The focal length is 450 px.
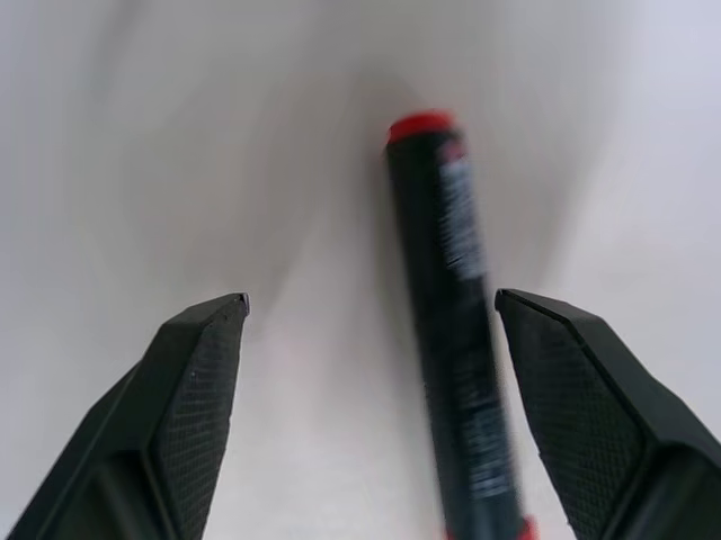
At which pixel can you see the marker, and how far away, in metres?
[451,336], 0.098 metres

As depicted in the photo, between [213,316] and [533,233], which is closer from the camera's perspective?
[213,316]

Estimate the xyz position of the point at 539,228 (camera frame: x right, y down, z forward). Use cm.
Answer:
(4.7, -1.0, 11.3)

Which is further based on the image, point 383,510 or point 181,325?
point 383,510

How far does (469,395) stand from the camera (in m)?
0.097

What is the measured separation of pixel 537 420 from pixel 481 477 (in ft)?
0.074

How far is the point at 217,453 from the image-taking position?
0.258 feet

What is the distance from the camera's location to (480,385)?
97 mm

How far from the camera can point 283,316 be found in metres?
0.111

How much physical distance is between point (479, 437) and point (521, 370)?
1.8cm

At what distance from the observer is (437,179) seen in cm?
10.1

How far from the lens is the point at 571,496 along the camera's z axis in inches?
2.78

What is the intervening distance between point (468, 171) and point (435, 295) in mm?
35

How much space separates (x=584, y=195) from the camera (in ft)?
0.373

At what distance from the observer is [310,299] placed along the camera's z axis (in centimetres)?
11.2

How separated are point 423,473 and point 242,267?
6.8cm

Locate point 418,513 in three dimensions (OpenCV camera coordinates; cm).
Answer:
(1.6, 6.1, 11.0)
